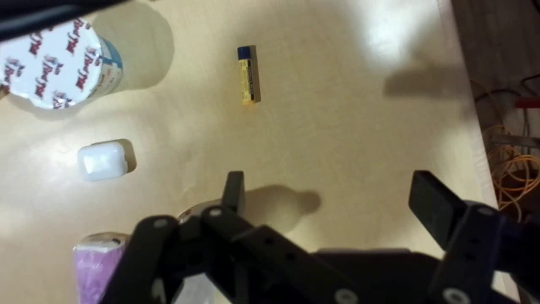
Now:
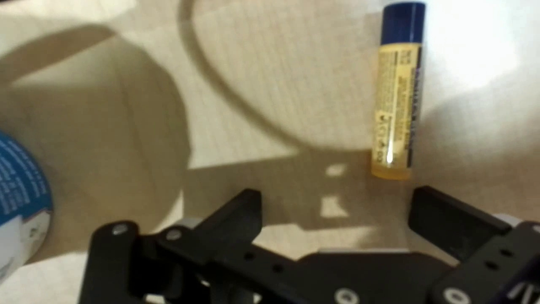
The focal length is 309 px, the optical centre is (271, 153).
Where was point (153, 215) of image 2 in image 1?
[160, 76]
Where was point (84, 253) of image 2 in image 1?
[134, 91]
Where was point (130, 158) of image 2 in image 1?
[152, 54]
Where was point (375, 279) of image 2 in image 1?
on the gripper
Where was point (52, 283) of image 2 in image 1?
[120, 103]
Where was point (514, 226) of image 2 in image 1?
on the gripper
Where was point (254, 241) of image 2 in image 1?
on the gripper
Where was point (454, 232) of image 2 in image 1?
on the gripper
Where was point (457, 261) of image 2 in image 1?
on the gripper
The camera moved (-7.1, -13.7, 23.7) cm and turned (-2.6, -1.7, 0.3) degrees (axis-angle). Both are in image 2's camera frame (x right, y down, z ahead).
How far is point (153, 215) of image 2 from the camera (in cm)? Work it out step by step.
In image 1: (160, 76)
Lens distortion: small
Corrected for the turn = (160, 76) rotated by (2.6, 1.7, -0.3) degrees = (169, 62)
Shift in y = 62 - 215 = -153 px
Pixels from centre = 62 - 153 = -91 px
Depth = (focal length · move down - pixels from centre · move ahead) / shift = (309 · (-13.7) - (-91) · 23.7) / (-153) = (-4233.3 - (-2156.7)) / (-153) = -2076.6 / (-153) = 13.6 cm
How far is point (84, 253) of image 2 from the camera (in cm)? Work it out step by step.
In image 1: (134, 91)
Lens distortion: small
Corrected for the turn = (134, 91) rotated by (2.6, 1.7, -0.3) degrees = (143, 78)
Shift in y = 78 - 253 = -175 px
Pixels from centre = 78 - 153 = -75 px
Depth = (focal length · move down - pixels from centre · move ahead) / shift = (309 · (-13.7) - (-75) · 23.7) / (-175) = (-4233.3 - (-1777.5)) / (-175) = -2455.8 / (-175) = 14.0 cm
